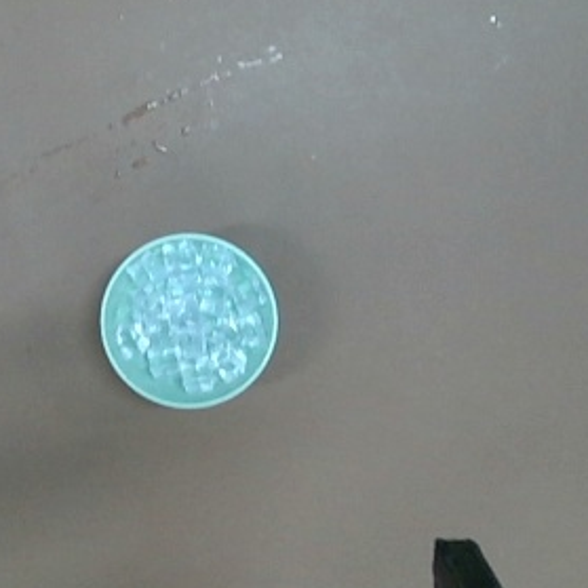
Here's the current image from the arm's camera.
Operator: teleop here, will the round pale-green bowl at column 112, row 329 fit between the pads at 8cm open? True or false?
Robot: false
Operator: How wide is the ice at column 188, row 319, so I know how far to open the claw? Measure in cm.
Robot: 10.9cm
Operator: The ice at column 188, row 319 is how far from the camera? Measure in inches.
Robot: 24.8in
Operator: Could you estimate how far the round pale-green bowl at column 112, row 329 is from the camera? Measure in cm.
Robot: 62.4cm
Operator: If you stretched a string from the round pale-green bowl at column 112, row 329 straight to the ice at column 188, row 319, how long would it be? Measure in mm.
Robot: 58mm
